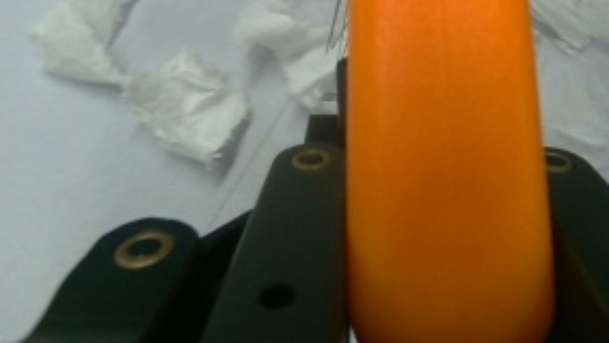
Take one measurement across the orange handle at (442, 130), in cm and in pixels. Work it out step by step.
Actual span ≈ 2.8 cm
Edge pixels: (348, 130), (538, 130)
Apparent span = 538 - 348 = 190 px
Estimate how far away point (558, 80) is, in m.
0.189
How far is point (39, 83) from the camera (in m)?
0.190
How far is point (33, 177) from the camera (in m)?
0.179
